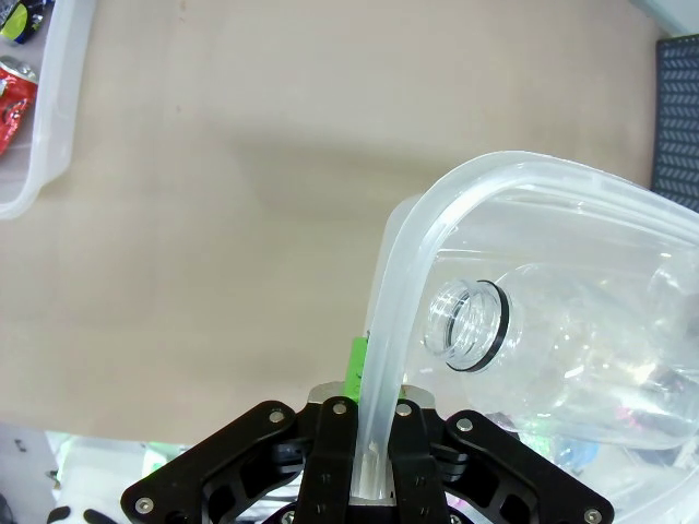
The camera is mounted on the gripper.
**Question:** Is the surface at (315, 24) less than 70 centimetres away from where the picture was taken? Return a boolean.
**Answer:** True

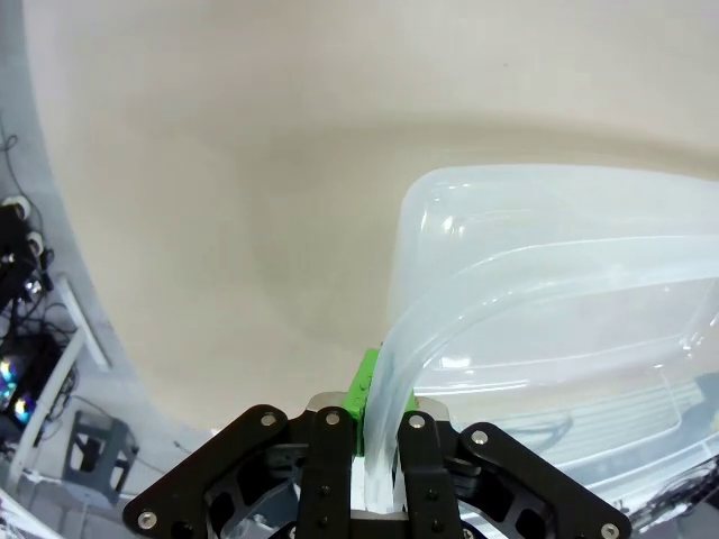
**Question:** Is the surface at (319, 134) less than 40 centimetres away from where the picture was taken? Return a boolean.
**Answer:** True

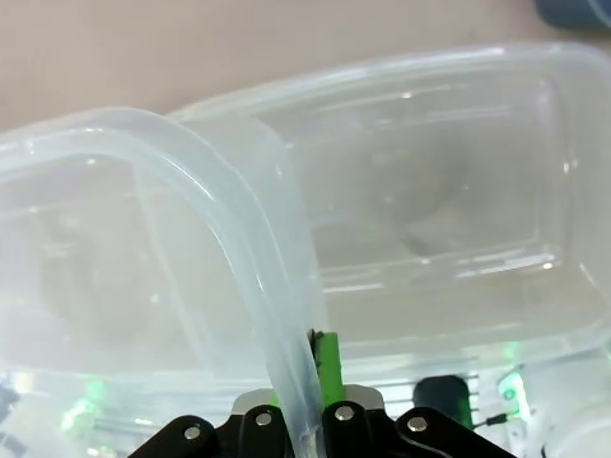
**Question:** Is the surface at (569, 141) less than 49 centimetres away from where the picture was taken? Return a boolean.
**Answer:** True

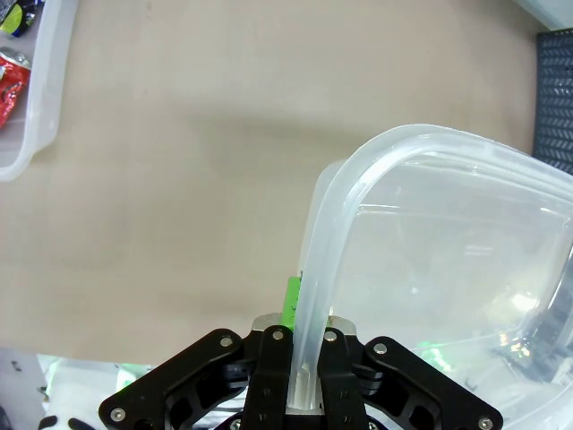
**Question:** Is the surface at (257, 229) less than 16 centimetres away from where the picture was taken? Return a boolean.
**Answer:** False

